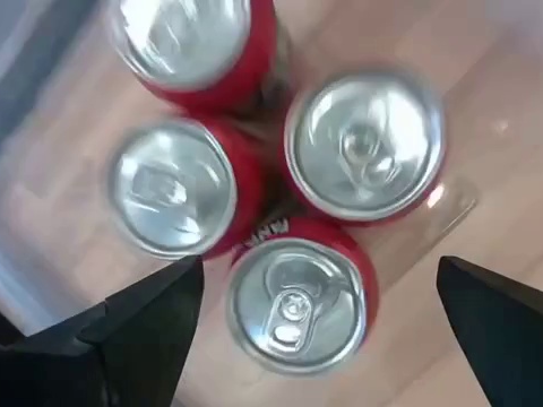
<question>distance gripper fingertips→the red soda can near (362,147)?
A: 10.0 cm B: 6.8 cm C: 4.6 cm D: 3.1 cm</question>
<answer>C</answer>
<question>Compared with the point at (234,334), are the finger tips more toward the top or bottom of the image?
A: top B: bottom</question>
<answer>A</answer>
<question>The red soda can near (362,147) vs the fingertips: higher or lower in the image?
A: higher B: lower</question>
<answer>A</answer>
